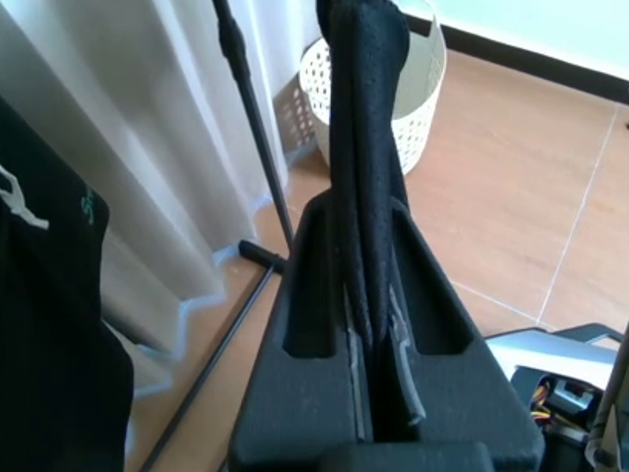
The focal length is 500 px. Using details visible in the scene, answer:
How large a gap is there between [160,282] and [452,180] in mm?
909

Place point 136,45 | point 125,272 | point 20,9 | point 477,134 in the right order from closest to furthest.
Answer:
1. point 20,9
2. point 136,45
3. point 125,272
4. point 477,134

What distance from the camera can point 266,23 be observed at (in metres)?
1.041

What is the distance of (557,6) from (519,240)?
75.1 cm

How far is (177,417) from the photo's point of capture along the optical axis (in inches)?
49.08

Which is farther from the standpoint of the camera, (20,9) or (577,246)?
(577,246)

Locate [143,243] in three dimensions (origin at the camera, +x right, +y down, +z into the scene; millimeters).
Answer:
(-357, 16, 1043)

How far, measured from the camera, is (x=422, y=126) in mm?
1347

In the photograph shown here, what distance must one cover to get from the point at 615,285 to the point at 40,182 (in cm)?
135.9

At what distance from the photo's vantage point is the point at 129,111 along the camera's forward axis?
0.846 m

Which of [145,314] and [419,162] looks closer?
[145,314]

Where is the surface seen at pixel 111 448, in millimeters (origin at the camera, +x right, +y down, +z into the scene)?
(-227, 238, 556)

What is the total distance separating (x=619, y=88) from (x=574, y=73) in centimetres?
14.3

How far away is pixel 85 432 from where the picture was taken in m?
0.518

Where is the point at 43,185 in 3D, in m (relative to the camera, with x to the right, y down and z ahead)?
(-0.312, -0.059, 0.571)

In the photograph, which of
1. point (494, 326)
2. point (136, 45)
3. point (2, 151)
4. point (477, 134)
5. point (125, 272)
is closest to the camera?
point (2, 151)

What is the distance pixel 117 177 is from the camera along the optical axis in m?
0.843

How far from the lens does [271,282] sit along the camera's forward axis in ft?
4.593

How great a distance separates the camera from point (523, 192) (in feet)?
4.871

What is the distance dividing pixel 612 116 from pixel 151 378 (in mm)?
1590

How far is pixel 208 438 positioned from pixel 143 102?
2.689 feet

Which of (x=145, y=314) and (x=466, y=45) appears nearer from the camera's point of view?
(x=145, y=314)

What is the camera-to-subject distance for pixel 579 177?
1.487 metres
